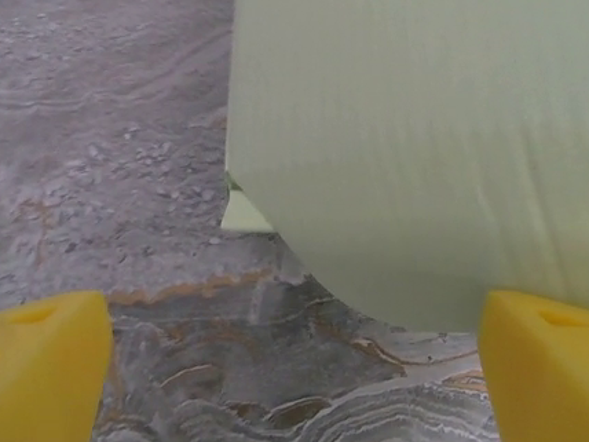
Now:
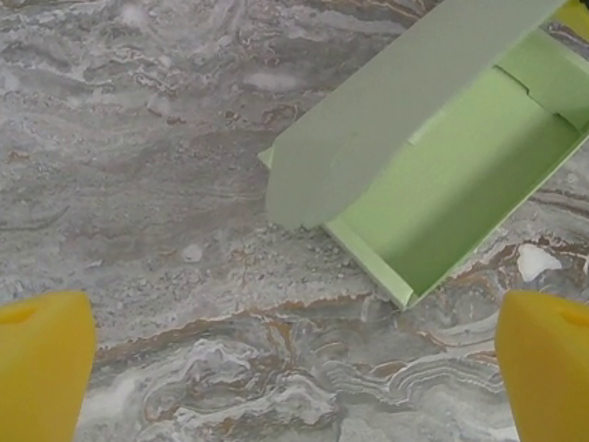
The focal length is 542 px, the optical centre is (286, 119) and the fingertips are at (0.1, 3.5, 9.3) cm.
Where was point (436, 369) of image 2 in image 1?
[387, 409]
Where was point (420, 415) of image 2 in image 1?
out of view
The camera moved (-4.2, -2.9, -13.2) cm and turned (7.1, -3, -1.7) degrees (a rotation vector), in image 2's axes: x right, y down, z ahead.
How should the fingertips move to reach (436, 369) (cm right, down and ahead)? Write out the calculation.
In image 1: (387, 409)
Lens distortion: small
Corrected for the turn = (387, 409) rotated by (-7.1, 3, 1.7) degrees = (416, 510)
Parallax in y = 510 - 369 = 141 px
Pixels from centre = 510 - 119 = 391 px
Depth = (focal length * move down - pixels from centre * move ahead) / parallax = (542 * (-2.9) - 391 * (-13.2)) / 141 = (-1571.8 - (-5161.2)) / 141 = 3589.4 / 141 = 25.5 cm
Right of the camera: about 7.2 cm
Down from the camera: about 11.9 cm
From the fingertips = (right, down, depth) - fingertips = (7.2, 11.9, 25.5) - (0.1, 3.5, 9.3) = (7.1, 8.4, 16.2) cm
Between the fingers? no
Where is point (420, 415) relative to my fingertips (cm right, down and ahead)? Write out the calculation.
In image 1: out of view, so can't triangulate
Depth: about 24.9 cm
Right of the camera = (x - centre x) * depth / focal length = (420 - 286) * 24.9 / 542 = 6.2 cm
Down from the camera = (y - centre y) * depth / focal length = (415 - 119) * 24.9 / 542 = 13.6 cm
From the fingertips = (right, down, depth) - fingertips = (6.2, 13.6, 24.9) - (0.1, 3.5, 9.3) = (6.1, 10.1, 15.6) cm
Between the fingers? no
